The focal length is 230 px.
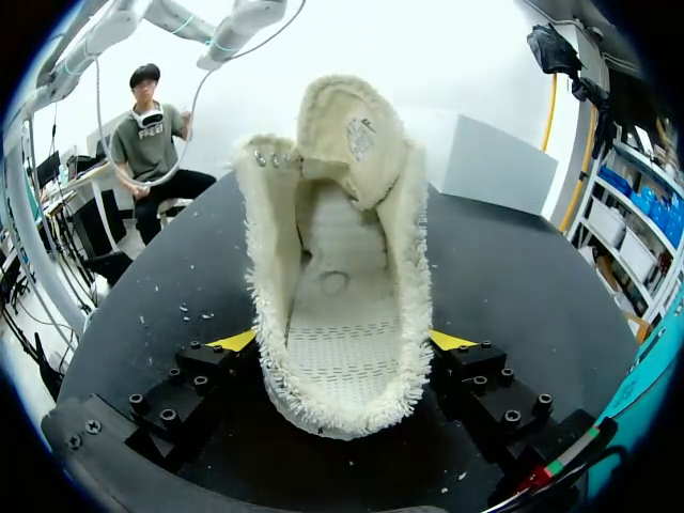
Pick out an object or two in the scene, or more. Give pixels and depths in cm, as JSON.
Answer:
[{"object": "tongue", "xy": [353, 128], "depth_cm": 13.7}]

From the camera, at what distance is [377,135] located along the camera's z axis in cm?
12.4

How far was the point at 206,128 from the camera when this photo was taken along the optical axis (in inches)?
47.71

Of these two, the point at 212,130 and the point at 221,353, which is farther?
the point at 212,130

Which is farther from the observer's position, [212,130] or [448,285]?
[212,130]

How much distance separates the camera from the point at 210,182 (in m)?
1.081

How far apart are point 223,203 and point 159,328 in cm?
18.7

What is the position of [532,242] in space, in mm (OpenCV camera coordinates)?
(288, -18, 256)

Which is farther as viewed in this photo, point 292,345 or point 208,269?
point 208,269

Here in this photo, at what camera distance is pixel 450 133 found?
29.7 cm

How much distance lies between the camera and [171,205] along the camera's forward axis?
1.161 metres

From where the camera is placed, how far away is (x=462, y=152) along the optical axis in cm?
30.3

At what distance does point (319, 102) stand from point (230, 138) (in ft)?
5.133

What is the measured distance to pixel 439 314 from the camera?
145mm

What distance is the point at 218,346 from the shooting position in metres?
0.075

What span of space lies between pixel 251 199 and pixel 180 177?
1.296 meters

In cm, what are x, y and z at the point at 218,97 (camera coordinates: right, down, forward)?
(-84.6, -105.4, 107.9)

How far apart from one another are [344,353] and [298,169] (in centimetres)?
12.7
